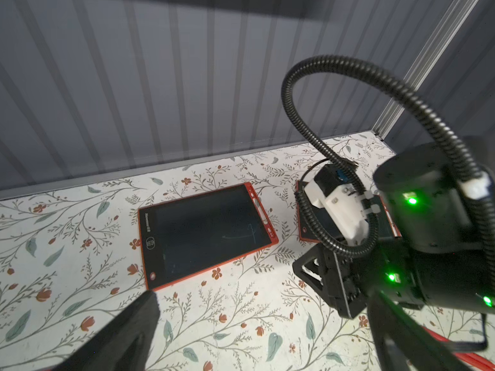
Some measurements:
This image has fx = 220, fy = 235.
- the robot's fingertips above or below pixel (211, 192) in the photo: below
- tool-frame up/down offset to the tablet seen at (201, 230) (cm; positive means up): -16.3
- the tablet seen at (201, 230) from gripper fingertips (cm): 31.1
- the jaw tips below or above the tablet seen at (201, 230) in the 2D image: below
